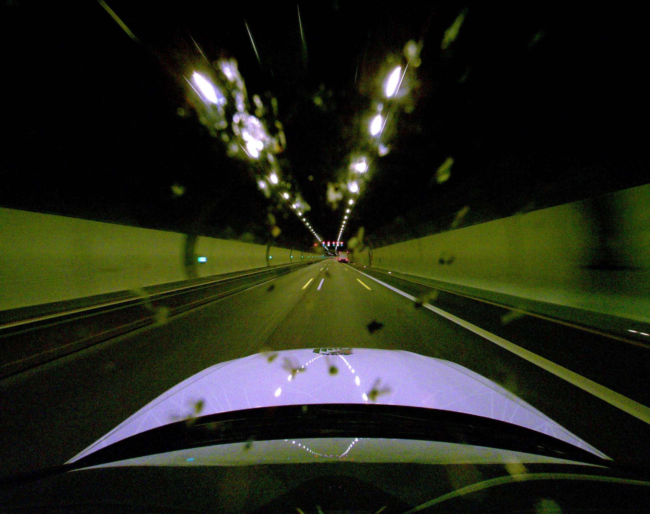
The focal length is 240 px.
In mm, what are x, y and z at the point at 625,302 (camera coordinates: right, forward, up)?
(6946, 5708, -1093)

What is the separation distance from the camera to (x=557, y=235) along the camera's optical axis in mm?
7578

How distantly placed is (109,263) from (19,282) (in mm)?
3145

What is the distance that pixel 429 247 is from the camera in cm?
1761

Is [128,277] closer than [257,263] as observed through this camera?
Yes

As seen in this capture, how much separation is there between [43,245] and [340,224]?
129ft

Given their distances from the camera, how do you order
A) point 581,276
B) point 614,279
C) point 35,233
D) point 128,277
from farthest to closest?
point 128,277, point 35,233, point 581,276, point 614,279

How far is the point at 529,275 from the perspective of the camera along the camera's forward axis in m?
8.65

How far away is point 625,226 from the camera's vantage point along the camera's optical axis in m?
5.81

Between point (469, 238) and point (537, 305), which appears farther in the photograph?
point (469, 238)

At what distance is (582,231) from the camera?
6.81m

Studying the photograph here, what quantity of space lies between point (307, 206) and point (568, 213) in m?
26.8

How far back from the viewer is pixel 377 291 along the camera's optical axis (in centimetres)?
1105

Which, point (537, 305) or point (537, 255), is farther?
point (537, 255)

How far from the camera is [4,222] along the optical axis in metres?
7.21

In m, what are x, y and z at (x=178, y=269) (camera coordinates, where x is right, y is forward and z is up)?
(-9.50, 15.34, -0.87)

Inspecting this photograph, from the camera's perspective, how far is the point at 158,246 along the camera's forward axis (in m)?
13.6

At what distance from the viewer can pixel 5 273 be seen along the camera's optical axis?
7.25 meters

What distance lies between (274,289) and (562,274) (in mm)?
10812

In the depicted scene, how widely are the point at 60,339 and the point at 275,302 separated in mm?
5057

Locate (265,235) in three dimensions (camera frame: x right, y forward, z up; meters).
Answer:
(-8.45, 32.10, 2.64)

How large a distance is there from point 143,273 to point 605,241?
17.7 metres

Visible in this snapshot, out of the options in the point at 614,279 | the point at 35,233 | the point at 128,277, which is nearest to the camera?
the point at 614,279
